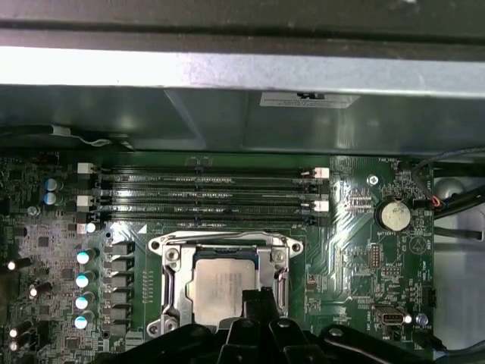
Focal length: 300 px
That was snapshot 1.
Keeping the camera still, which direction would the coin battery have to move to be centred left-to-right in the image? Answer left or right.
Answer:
left
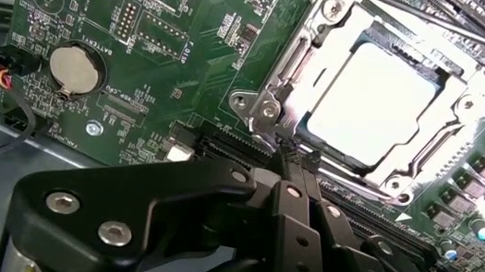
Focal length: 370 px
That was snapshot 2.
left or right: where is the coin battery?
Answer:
left
